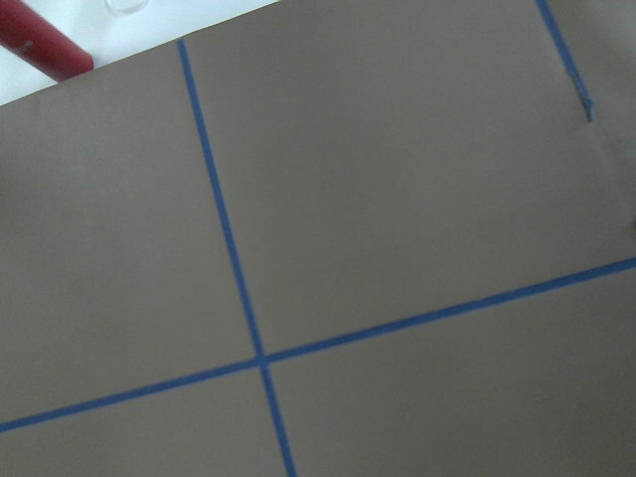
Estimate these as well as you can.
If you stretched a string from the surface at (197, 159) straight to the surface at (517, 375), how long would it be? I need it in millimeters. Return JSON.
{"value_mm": 383}
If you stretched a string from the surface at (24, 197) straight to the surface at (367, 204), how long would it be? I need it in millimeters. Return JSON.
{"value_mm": 382}
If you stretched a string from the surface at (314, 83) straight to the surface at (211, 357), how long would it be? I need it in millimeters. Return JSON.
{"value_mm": 303}
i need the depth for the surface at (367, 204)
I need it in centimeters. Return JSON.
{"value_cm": 46.5}
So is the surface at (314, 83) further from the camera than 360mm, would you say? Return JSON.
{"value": true}
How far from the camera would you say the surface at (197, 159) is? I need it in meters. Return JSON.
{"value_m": 0.492}
